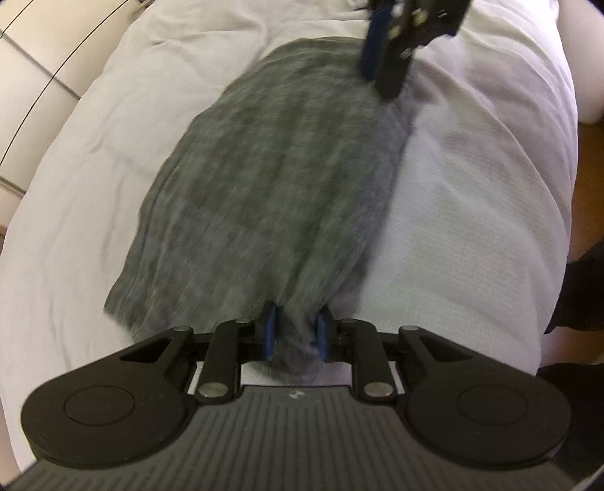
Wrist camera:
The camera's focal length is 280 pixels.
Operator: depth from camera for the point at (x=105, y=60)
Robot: From where the picture was taken, the point at (x=105, y=60) is about 126.3 cm away.
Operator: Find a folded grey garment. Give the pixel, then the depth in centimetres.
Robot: (x=272, y=181), 16.4 cm
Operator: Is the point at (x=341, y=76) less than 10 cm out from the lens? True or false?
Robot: false
